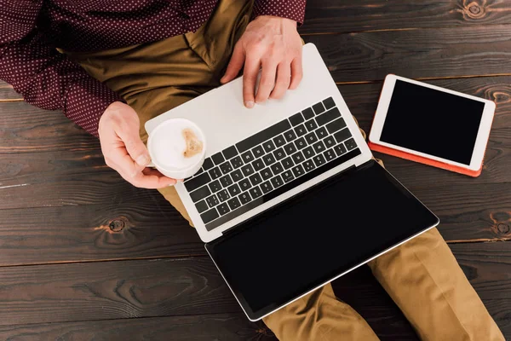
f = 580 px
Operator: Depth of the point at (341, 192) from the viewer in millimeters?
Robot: About 918 mm.
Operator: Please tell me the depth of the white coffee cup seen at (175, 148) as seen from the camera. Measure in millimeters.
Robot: Maybe 820 mm.
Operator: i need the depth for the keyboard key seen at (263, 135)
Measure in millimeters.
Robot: The depth is 905 mm.
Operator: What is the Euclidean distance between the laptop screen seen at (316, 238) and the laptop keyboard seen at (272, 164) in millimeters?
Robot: Roughly 136 mm in a straight line.
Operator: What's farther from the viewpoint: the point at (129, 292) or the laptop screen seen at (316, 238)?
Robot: The point at (129, 292), it's more distant.
